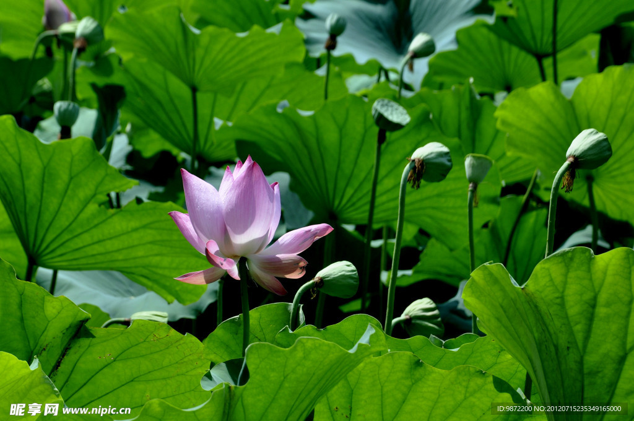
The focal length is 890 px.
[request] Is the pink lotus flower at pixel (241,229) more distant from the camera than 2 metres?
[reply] No.
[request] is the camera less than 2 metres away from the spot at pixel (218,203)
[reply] Yes.
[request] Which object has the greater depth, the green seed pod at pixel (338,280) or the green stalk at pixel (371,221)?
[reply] green stalk
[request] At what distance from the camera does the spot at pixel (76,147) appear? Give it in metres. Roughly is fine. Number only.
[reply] 1.52
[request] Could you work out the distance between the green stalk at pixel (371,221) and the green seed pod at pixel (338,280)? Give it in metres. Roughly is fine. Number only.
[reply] 0.43
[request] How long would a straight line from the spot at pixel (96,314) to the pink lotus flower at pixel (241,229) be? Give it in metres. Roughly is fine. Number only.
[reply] 0.72
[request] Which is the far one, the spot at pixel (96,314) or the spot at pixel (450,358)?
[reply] spot at pixel (96,314)
